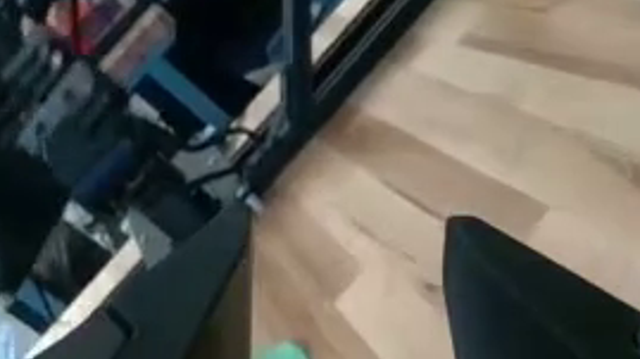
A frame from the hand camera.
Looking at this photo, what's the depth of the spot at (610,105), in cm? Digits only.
47.0

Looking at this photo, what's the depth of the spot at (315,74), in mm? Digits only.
743

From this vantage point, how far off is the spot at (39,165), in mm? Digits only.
368

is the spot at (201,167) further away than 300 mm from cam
yes

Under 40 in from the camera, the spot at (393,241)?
yes

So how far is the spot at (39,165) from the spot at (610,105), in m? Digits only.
0.329

